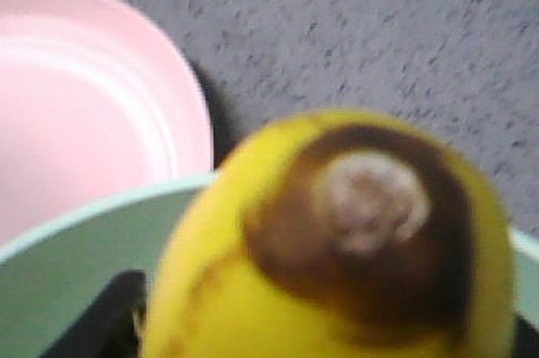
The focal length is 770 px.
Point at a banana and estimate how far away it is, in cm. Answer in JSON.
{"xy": [329, 338], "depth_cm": 6.7}
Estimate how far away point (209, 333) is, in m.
0.073
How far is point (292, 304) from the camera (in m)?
0.068
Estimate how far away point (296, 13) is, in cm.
32.7
